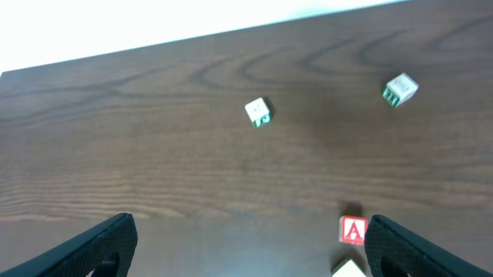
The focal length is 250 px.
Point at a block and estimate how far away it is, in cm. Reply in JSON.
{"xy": [353, 224], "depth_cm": 30.6}
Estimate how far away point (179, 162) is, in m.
0.42
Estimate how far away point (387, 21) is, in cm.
42.6
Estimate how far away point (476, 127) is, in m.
0.34
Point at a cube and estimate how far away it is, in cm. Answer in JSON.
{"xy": [401, 88], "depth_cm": 35.1}
